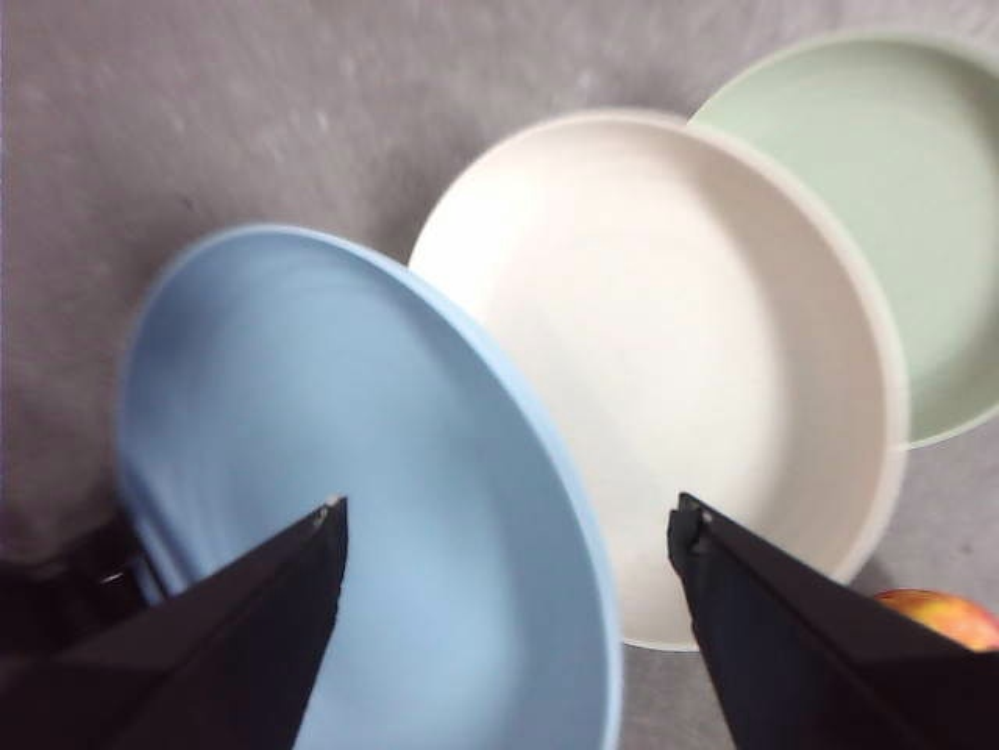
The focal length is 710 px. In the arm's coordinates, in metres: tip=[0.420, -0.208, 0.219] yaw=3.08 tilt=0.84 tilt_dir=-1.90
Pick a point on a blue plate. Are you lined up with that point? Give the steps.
Blue plate: at (300, 374)
Where the gripper would land, going straight down: (413, 602)
Gap right in the image ~ -0.044 m
Gap up in the image ~ 0.068 m
Image right, in the arm's axes = (cos(yaw), sin(yaw)) = (cos(3.08), sin(3.08)) = (-0.998, 0.062)
Image up, in the arm's axes = (-sin(yaw), cos(yaw)) = (-0.062, -0.998)
Move = gap right * image right + gap up * image up = -0.044 * (-0.998, 0.062) + 0.068 * (-0.062, -0.998) = (0.040, -0.071) m
Goal = tip + move = (0.420, -0.208) + (0.040, -0.071) = (0.460, -0.279) m
Length of the move = sqrt(0.040**2 + (-0.071)**2) = 0.081 m
Lined up (within 0.02 m)? 0.081 >= 0.02, so no
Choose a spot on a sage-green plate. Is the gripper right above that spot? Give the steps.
Sage-green plate: at (882, 121)
Where the gripper would land, going straight down: (413, 602)
Gap right in the image ~ 0.203 m
Gap up in the image ~ 0.220 m
Image right, in the arm's axes = (cos(yaw), sin(yaw)) = (cos(3.08), sin(3.08)) = (-0.998, 0.062)
Image up, in the arm's axes = (-sin(yaw), cos(yaw)) = (-0.062, -0.998)
Move = gap right * image right + gap up * image up = 0.203 * (-0.998, 0.062) + 0.220 * (-0.062, -0.998) = (-0.216, -0.207) m
Goal = tip + move = (0.420, -0.208) + (-0.216, -0.207) = (0.204, -0.415) m
Length of the move = sqrt((-0.216)**2 + (-0.207)**2) = 0.299 m
Lined up (within 0.02 m)? 0.299 >= 0.02, so no
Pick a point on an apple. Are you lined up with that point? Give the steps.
Apple: at (962, 621)
Where the gripper would land, going straight down: (413, 602)
Gap right in the image ~ 0.254 m
Gap up in the image ~ 0.005 m, after correcting for the viewing angle (in raw pixels, the point is below the landing spot)
Image right, in the arm's axes = (cos(yaw), sin(yaw)) = (cos(3.08), sin(3.08)) = (-0.998, 0.062)
Image up, in the arm's axes = (-sin(yaw), cos(yaw)) = (-0.062, -0.998)
Move = gap right * image right + gap up * image up = 0.254 * (-0.998, 0.062) + 0.005 * (-0.062, -0.998) = (-0.254, 0.011) m
Goal = tip + move = (0.420, -0.208) + (-0.254, 0.011) = (0.166, -0.197) m
Length of the move = sqrt((-0.254)**2 + 0.011**2) = 0.254 m
Lined up (within 0.02 m)? 0.254 >= 0.02, so no
